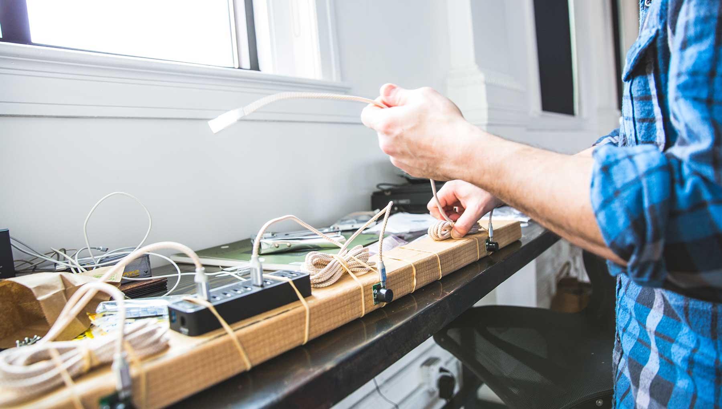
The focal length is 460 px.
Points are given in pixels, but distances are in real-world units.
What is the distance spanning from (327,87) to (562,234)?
1.01 metres

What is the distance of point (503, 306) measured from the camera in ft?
3.52

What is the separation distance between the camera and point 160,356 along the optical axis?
36 cm

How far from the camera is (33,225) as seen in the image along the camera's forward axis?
0.81 meters

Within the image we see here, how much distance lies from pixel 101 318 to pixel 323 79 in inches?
37.3

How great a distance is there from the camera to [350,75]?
143 centimetres

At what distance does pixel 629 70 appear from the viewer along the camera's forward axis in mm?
502

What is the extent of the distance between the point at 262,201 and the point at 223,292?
2.52ft

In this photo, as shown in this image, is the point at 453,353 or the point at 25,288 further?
the point at 453,353

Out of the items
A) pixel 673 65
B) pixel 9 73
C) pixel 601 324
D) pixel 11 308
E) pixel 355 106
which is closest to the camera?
pixel 673 65

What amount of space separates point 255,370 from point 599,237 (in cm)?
33

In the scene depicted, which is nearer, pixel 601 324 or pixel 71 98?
pixel 71 98

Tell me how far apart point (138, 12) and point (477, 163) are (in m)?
1.04

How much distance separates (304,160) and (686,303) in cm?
99

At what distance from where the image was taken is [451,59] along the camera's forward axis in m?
1.88

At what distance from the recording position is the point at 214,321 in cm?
40

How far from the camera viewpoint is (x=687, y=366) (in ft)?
1.50

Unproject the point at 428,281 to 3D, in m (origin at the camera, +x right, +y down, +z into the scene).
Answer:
(0.09, 0.11, 0.63)

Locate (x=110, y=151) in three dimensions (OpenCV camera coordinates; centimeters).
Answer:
(-50, -10, 91)

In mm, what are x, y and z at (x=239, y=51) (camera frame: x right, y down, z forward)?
(-354, -448, 1332)

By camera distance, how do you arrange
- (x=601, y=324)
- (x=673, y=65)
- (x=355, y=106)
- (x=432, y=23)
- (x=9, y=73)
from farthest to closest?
1. (x=432, y=23)
2. (x=355, y=106)
3. (x=601, y=324)
4. (x=9, y=73)
5. (x=673, y=65)

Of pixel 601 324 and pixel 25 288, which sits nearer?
pixel 25 288

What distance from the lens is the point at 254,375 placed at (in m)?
0.40
